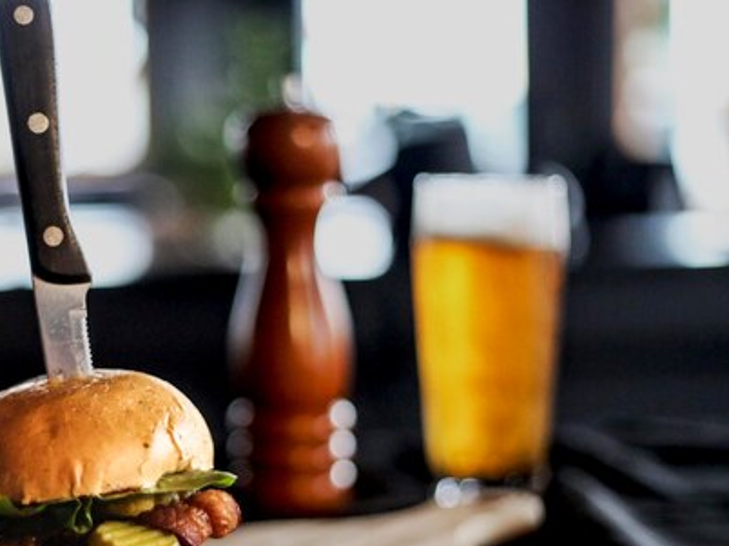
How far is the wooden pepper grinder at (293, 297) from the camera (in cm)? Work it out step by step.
Edges: (286, 109), (294, 516)
Actual size ~ 18.4 cm
Apparent size = sqrt((294 - 286)**2 + (516 - 109)**2) = 407 px
Focal length ~ 2140 px
Depth = focal length * actual size / apparent size = 2140 * 18.4 / 407 = 96.7 cm
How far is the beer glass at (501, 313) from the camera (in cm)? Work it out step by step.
Edges: (491, 175), (491, 484)
Actual size ~ 14.6 cm
Apparent size = 484 - 175 = 309 px
Depth = focal length * actual size / apparent size = 2140 * 14.6 / 309 = 101.1 cm
